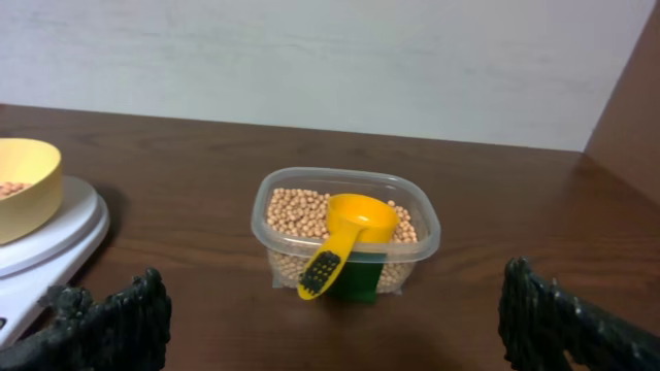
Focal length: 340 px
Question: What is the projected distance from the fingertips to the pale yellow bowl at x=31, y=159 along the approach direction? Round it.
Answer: 22 cm.

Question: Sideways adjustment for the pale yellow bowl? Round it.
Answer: Left by 28 cm.

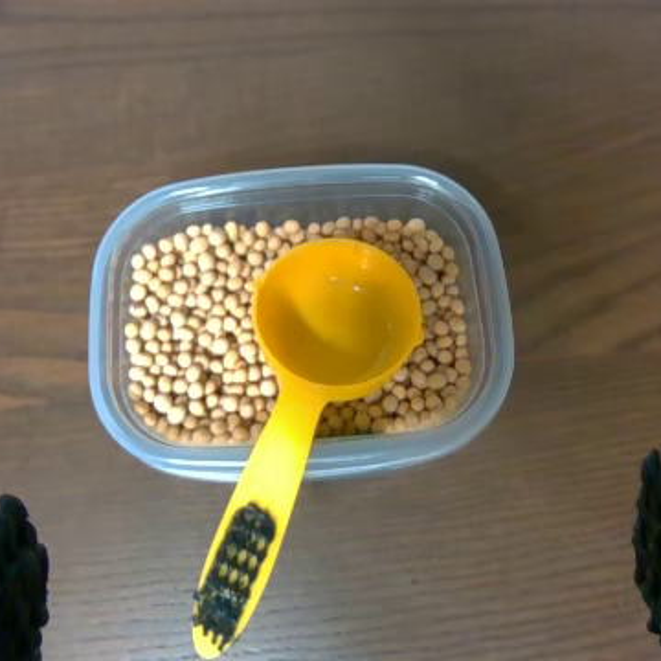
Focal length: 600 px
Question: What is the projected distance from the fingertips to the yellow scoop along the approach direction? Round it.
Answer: 15 cm.

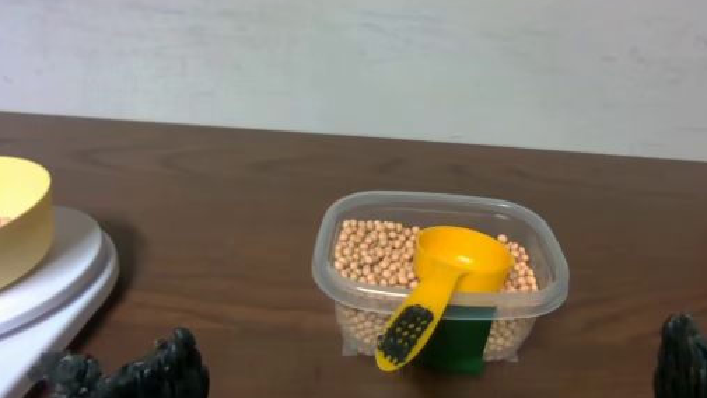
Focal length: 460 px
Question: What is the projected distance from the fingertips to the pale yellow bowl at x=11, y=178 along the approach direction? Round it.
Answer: 22 cm.

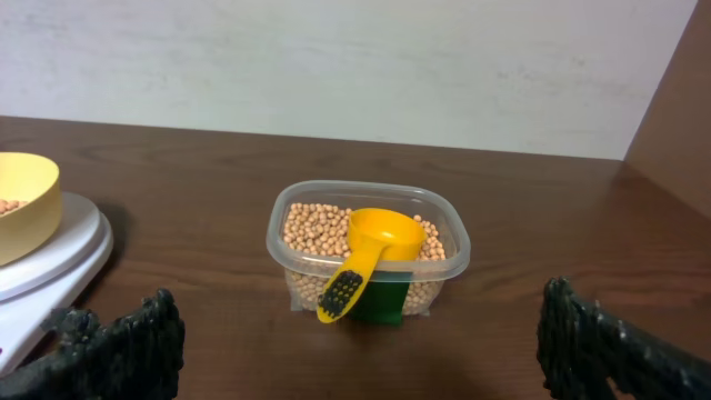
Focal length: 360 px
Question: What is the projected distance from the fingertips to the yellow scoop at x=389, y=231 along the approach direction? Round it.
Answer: 20 cm.

